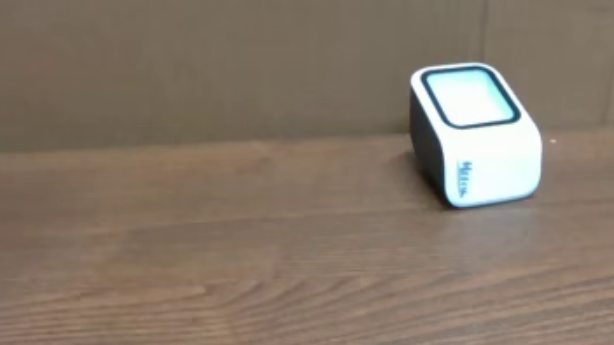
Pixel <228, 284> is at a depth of 16.0 in.
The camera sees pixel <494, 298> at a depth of 14.5 in.
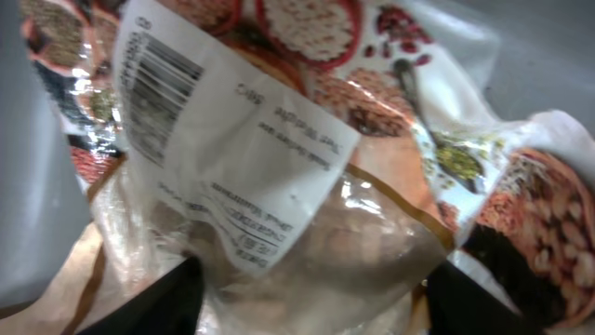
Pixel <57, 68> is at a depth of 3.3 in.
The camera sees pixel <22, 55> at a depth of 3.6 in.
